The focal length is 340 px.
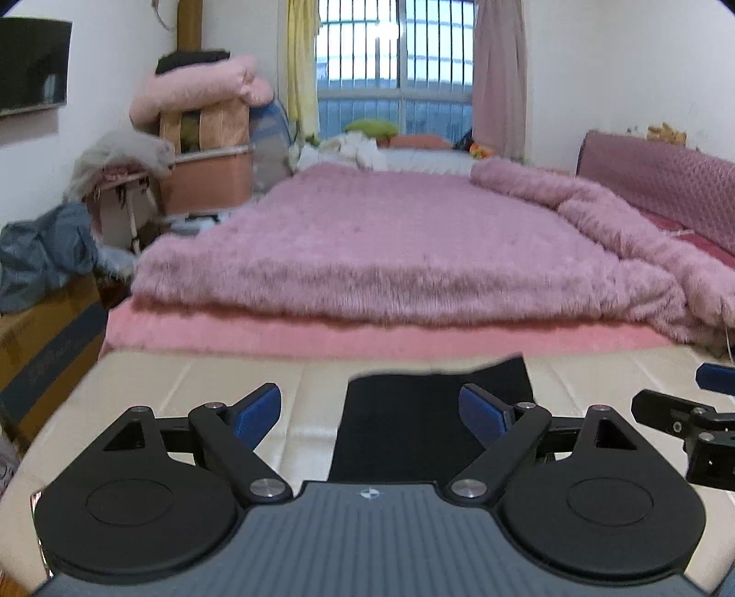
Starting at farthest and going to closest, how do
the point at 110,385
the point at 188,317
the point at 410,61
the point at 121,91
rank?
the point at 410,61, the point at 121,91, the point at 188,317, the point at 110,385

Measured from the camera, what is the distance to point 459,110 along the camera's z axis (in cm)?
255.2

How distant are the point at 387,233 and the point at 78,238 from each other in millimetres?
1119

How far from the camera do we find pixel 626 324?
0.581 metres

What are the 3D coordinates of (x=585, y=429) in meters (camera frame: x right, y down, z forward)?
(0.060, 0.034, 0.076)

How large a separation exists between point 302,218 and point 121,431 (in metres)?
0.996

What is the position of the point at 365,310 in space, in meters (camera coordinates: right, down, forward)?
(-0.006, 0.005, 0.561)

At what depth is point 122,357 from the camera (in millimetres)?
507

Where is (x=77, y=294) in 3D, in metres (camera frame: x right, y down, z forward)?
(-1.086, -0.047, 0.926)

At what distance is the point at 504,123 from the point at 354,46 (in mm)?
1529

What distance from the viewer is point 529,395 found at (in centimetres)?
37.1

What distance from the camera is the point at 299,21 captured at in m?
1.704

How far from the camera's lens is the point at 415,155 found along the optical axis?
2188 mm

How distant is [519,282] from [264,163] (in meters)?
1.972

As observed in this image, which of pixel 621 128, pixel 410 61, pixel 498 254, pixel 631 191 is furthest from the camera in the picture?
pixel 410 61

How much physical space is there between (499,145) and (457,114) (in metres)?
0.765

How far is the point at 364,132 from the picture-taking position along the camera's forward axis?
2.299 m

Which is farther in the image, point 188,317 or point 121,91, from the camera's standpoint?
point 121,91

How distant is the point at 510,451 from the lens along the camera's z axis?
7.2 cm

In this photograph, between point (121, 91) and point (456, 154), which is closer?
point (121, 91)

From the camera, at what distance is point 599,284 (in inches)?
22.88

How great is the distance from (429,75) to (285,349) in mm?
2969
